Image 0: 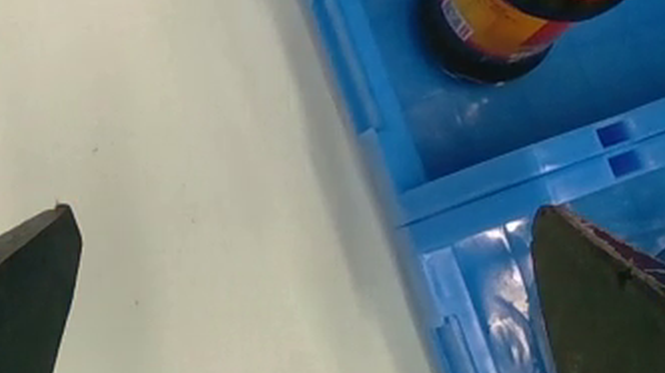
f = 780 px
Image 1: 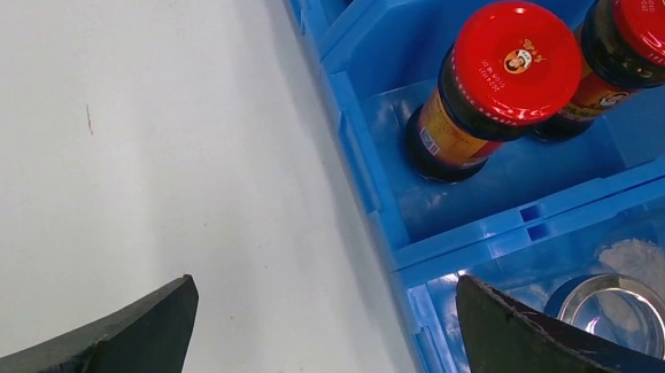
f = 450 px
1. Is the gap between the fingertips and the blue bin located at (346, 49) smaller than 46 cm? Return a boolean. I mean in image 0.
True
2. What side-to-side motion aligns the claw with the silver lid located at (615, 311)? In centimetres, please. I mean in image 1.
About 16.0 cm right, I think.
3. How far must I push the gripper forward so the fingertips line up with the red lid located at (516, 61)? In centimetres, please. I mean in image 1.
13.0 cm more.
